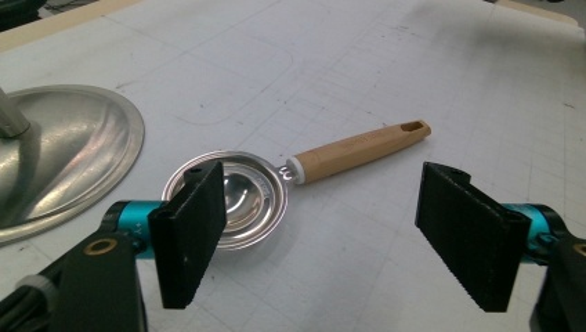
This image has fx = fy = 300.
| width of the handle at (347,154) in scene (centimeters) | 2.0 |
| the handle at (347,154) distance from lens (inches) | 8.1 |
